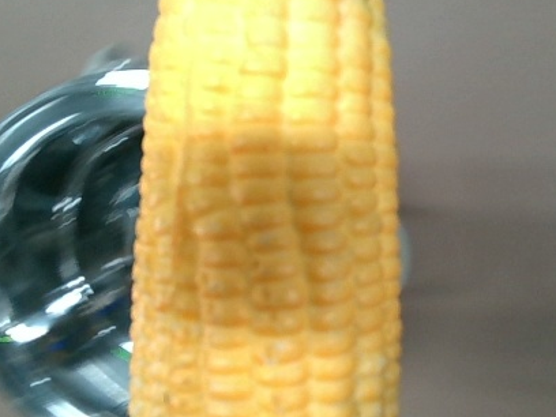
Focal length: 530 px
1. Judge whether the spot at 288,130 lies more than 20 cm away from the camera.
no
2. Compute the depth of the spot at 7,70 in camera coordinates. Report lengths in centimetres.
44.9 cm
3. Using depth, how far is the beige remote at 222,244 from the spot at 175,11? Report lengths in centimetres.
not found
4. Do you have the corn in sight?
yes
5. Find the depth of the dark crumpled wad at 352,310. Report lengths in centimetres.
not in frame
